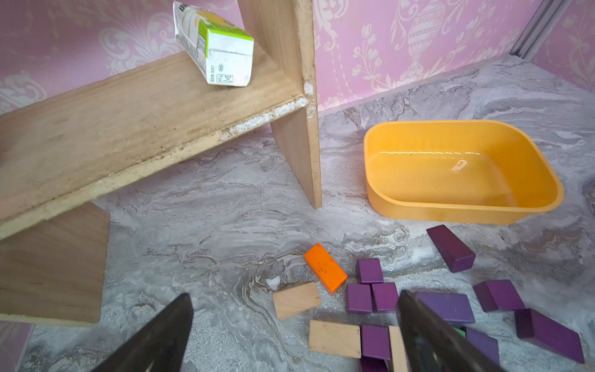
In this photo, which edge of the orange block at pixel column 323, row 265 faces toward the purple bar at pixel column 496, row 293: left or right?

Right

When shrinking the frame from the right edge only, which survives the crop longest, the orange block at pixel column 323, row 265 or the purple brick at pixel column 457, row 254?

The orange block

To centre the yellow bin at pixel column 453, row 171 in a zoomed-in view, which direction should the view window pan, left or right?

Right

